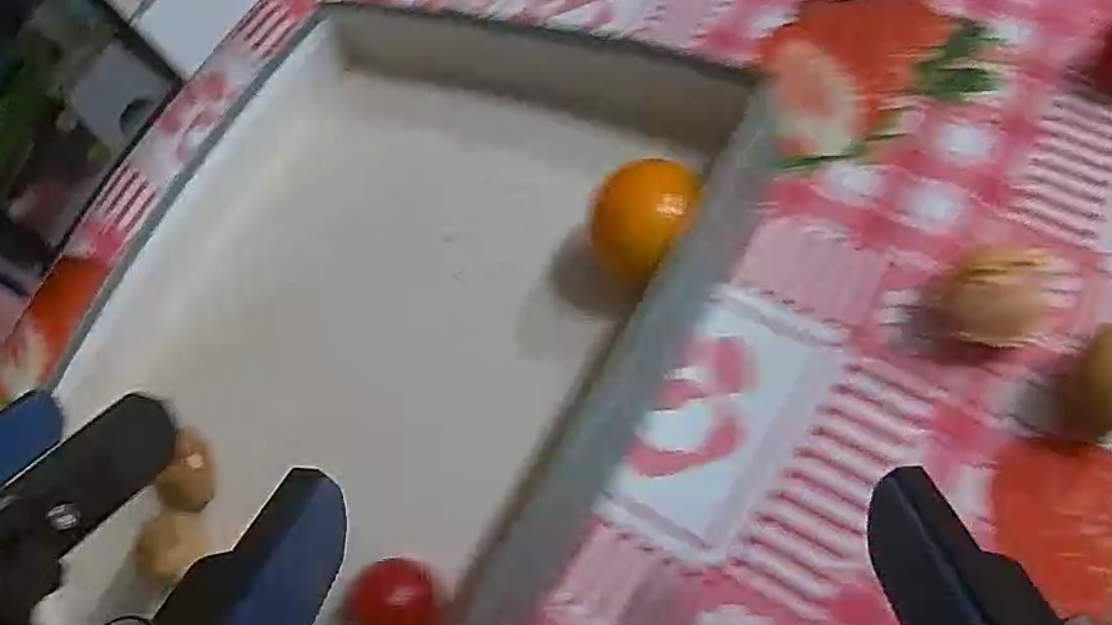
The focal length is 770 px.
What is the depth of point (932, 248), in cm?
19.9
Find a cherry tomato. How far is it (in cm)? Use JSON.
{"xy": [390, 603], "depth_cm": 17.4}
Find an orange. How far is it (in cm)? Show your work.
Location: (639, 208)
Edges: (603, 264), (672, 161)
Size in pixels = √((672 − 603)² + (264 − 161)²) = 124 px
Physical size ≈ 3.4 cm
Distance = focal length × physical size ÷ size in pixels = 770 × 3.4 ÷ 124 = 21.1 cm
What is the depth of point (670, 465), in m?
0.194
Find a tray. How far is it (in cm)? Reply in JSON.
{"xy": [370, 293], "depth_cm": 25.1}
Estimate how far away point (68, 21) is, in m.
1.155
